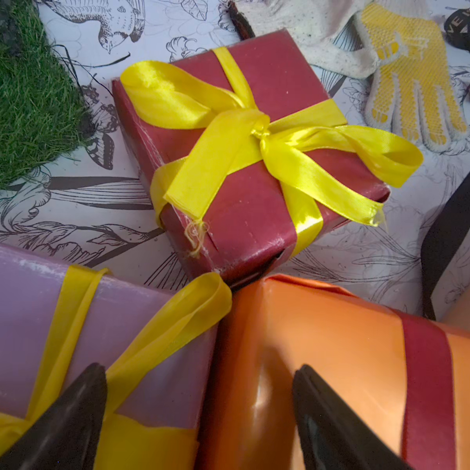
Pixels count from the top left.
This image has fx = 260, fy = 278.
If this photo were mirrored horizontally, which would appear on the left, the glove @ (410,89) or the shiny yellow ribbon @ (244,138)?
The glove.
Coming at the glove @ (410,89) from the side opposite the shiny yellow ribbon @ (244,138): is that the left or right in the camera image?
Right.
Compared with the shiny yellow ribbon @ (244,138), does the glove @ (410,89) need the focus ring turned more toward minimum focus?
No.
